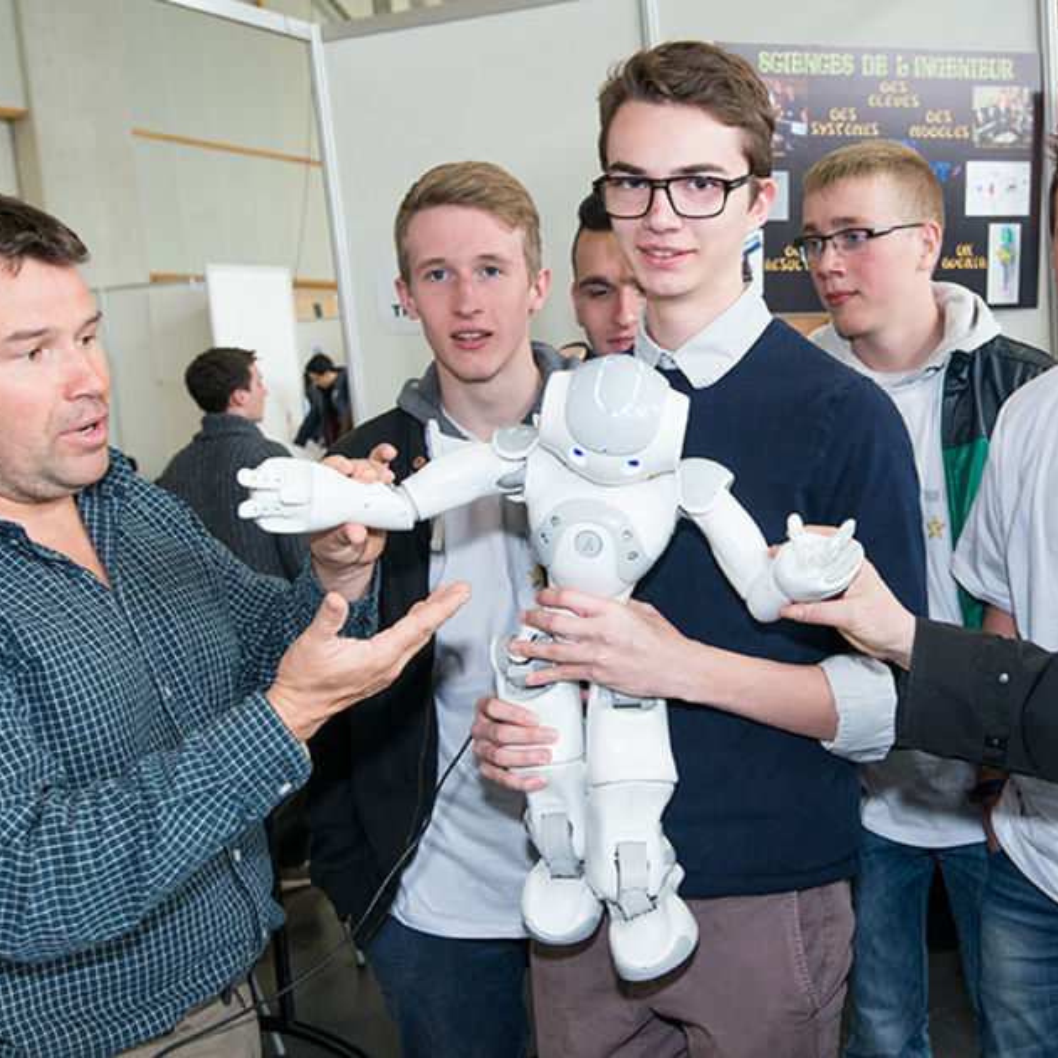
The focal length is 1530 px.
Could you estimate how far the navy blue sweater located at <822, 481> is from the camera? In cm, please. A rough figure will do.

140 centimetres

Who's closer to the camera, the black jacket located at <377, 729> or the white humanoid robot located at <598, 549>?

the white humanoid robot

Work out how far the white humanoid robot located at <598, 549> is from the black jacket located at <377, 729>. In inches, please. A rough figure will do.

17 inches

